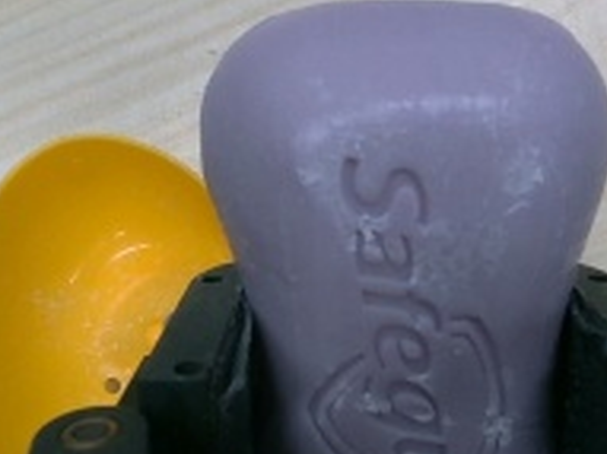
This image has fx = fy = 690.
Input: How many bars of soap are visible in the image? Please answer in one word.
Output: One
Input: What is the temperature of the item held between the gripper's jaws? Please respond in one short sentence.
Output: The temperature cannot be determined from the photograph.
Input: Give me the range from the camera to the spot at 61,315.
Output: 16.8cm
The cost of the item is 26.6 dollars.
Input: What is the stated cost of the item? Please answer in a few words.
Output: 26.6 dollars
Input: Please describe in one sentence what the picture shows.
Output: A black gripper holds a purple bar of soap with embossed lettering above a pale wood-grained surface, beside a yellow dish.
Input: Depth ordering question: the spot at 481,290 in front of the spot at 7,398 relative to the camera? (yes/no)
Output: yes
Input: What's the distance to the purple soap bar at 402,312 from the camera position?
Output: 6.8cm
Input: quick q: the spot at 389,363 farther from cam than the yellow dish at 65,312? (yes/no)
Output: no
